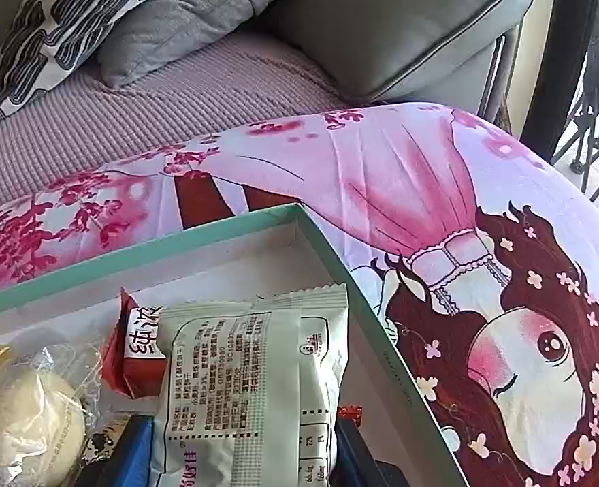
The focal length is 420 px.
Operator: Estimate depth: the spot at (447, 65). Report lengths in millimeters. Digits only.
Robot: 420
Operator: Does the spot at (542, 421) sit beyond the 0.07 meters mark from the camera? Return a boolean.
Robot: True
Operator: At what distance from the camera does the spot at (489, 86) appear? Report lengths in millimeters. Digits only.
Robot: 483
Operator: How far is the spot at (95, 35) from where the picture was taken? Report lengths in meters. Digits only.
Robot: 0.388
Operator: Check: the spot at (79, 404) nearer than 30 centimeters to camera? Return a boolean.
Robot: True
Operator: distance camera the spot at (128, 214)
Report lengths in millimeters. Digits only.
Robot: 271
